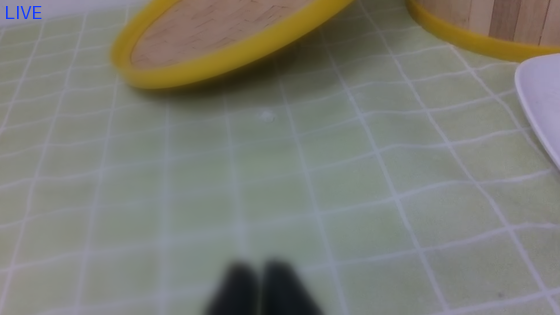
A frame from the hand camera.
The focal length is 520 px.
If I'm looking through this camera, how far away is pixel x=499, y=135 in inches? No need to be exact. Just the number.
14
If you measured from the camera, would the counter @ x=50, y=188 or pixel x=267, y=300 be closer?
pixel x=267, y=300
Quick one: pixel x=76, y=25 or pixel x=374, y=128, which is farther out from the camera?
pixel x=76, y=25
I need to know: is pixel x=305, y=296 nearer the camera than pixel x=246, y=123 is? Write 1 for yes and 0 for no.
1
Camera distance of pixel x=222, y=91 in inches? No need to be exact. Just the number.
17
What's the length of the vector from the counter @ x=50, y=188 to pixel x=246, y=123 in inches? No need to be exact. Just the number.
6
